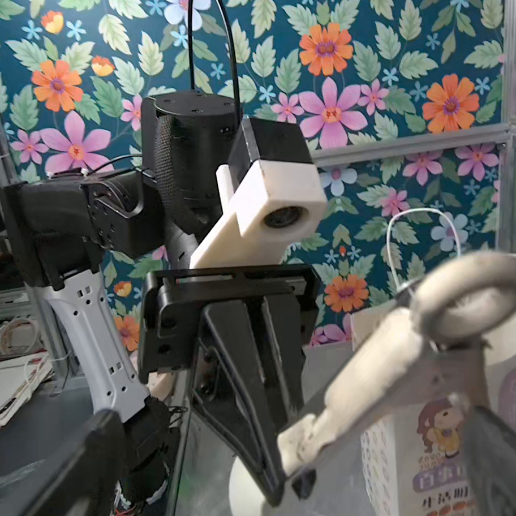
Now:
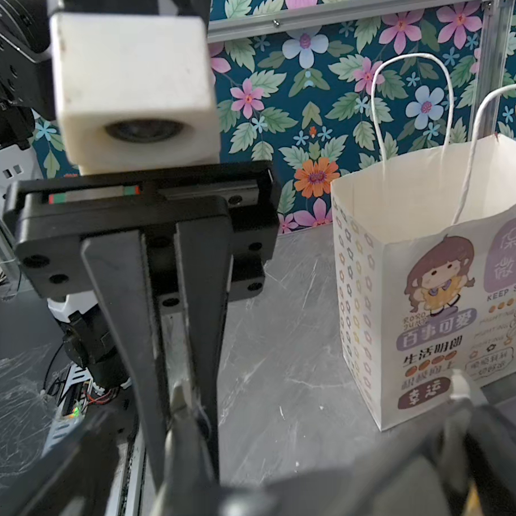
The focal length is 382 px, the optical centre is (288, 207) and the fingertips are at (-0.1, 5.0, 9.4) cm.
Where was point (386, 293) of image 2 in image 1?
[399, 430]
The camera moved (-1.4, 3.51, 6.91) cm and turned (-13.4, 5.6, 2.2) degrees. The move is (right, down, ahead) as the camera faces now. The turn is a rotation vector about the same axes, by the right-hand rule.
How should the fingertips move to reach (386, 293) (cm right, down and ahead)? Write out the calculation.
Same point in image 1: (399, 430)
Lens distortion: small
Corrected for the turn = (399, 430) rotated by (13.4, -5.6, -2.2) degrees = (357, 316)
Parallax in x = 357 - 386 = -29 px
Pixels from centre = 357 - 288 = 69 px
Depth = (focal length × move right - pixels from centre × move ahead) / parallax = (382 × (-1.4) - 69 × 6.91) / (-29) = (-534.8 - 476.79) / (-29) = -1011.59 / (-29) = 34.9 cm
Right of the camera ≈ 8.9 cm
Down from the camera ≈ 7.3 cm
Offset = (right, down, depth) - fingertips = (8.9, 7.3, 34.9) - (-0.1, 5.0, 9.4) = (9.0, 2.3, 25.5) cm
Between the fingers? no
